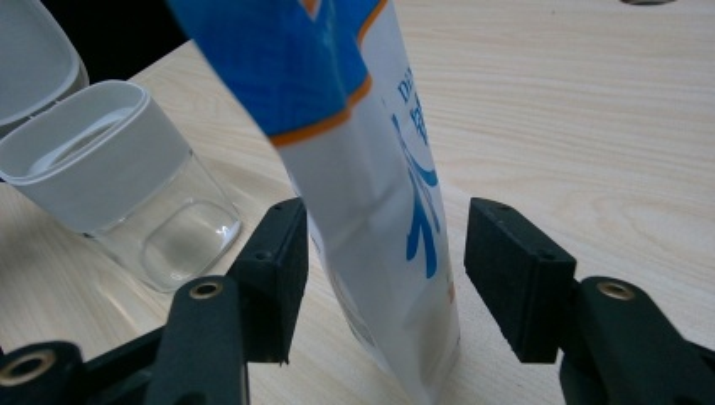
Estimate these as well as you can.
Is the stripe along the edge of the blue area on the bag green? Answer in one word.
Orange

So how far away from us is the container located at (118, 181) in this picture? Roughly is fine.
0.17 m

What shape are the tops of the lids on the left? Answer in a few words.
Rectangular with rounded corners

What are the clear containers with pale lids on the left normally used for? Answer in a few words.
Storing small items or food

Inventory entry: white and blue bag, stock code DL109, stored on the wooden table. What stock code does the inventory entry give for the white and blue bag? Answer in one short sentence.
The stock code is DL109.

